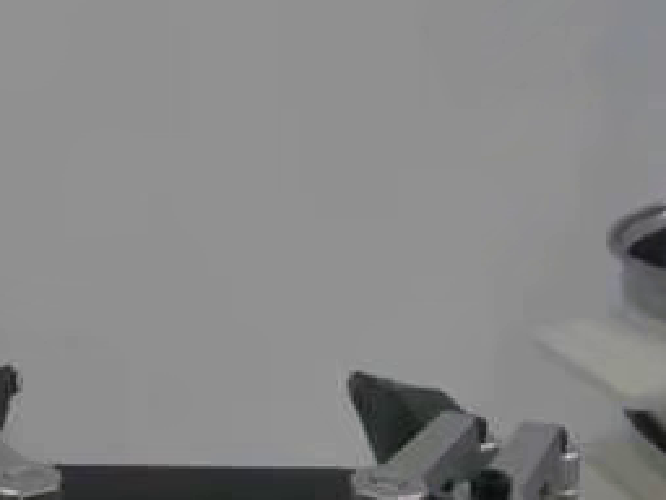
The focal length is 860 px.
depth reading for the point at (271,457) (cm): 69
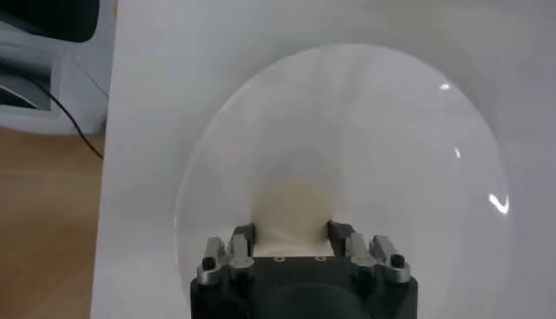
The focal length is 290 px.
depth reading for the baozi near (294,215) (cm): 26
